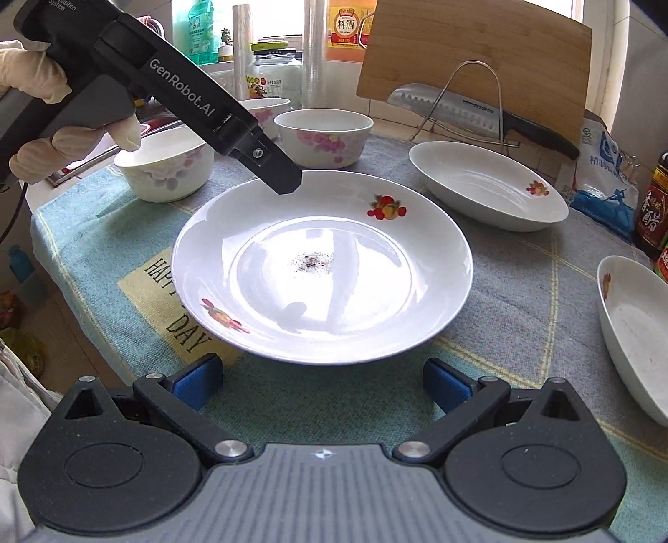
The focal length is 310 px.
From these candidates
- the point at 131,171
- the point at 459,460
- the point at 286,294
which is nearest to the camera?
the point at 459,460

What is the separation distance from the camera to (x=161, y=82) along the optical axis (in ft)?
0.285

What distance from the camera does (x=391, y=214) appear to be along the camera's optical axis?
0.759ft

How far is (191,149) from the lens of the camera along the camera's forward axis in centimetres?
23.1

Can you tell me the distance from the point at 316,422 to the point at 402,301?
86mm

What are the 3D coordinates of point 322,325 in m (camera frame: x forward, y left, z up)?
(0.168, 0.000, -0.021)

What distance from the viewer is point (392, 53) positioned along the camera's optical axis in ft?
1.233

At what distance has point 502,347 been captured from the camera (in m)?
0.163

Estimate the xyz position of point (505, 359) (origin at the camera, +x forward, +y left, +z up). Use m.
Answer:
(0.157, -0.107, -0.043)

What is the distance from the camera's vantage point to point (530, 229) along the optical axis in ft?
0.746

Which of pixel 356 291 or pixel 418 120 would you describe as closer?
pixel 356 291

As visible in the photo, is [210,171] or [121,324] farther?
[210,171]

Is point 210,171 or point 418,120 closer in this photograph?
point 210,171

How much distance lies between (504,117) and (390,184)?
0.879ft

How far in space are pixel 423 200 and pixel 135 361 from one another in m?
0.221

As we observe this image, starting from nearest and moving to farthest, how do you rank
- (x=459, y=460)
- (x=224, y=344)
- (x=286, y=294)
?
(x=459, y=460) < (x=224, y=344) < (x=286, y=294)

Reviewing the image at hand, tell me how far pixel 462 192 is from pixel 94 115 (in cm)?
32.8

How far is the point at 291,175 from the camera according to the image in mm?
151

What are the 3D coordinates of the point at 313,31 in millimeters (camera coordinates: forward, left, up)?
(412, 16, 450)

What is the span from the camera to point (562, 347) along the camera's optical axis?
6.27 inches

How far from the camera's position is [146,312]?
0.579ft

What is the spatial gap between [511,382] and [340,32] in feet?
2.044

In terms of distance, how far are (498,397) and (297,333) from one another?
0.109 metres
